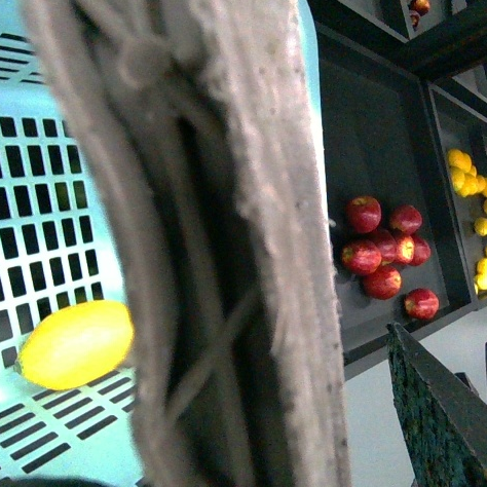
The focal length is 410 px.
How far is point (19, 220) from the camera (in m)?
0.291
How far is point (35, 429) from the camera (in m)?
0.259
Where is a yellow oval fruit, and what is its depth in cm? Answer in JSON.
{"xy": [77, 342], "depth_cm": 28.8}
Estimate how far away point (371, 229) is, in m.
0.818
